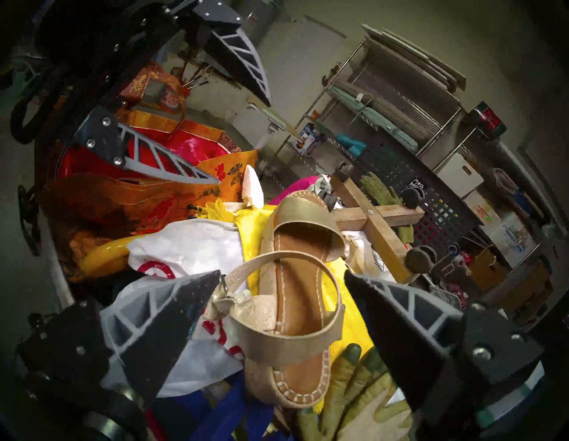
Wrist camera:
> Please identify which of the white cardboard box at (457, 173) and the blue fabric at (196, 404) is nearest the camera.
the blue fabric
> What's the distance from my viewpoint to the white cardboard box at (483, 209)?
~62.5 inches
